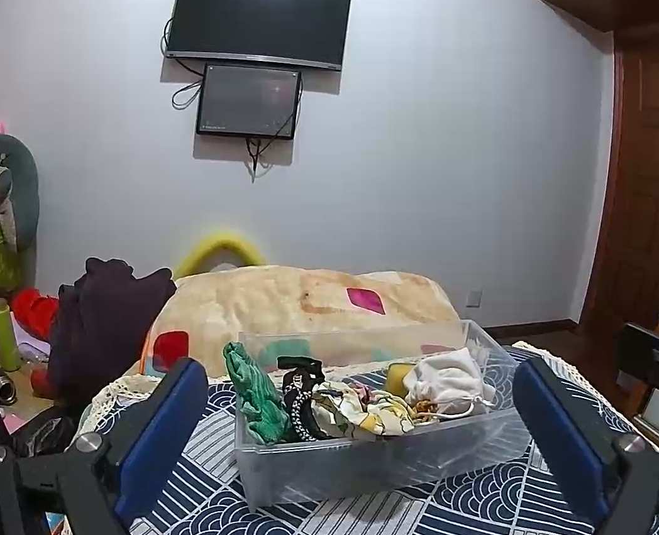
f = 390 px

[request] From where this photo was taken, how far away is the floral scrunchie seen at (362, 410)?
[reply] roughly 261 mm
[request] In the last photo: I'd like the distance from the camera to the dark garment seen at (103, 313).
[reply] roughly 683 mm
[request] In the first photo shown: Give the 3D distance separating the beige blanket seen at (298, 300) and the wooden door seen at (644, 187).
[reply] roughly 2060 mm
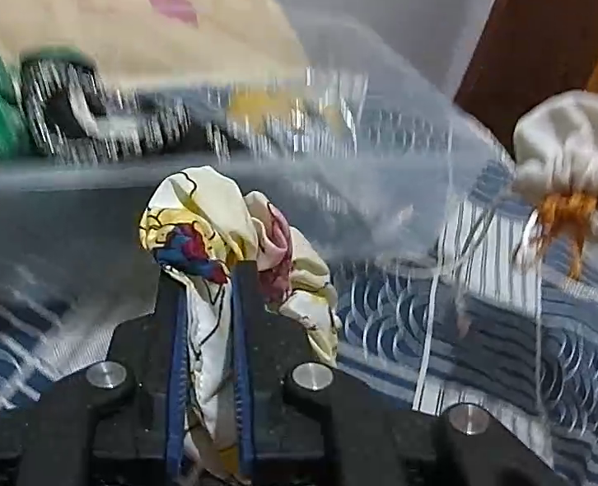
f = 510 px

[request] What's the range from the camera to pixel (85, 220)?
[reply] roughly 161 mm
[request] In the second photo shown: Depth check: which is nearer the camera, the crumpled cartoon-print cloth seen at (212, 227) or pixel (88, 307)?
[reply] the crumpled cartoon-print cloth seen at (212, 227)
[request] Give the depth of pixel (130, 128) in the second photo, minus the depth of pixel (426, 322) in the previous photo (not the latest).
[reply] -742 mm
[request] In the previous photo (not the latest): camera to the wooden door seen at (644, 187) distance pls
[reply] roughly 1618 mm
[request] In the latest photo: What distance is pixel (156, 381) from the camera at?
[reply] roughly 82 mm
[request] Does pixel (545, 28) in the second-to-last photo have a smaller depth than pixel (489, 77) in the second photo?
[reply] yes
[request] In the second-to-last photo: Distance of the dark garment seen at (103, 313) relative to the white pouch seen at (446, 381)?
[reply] roughly 672 mm
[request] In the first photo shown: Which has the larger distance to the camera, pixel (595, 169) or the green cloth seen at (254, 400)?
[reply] pixel (595, 169)
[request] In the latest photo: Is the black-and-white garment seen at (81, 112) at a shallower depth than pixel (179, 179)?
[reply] no
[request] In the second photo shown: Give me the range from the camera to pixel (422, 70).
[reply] roughly 2311 mm
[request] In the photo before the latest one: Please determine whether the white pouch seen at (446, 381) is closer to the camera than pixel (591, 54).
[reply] yes
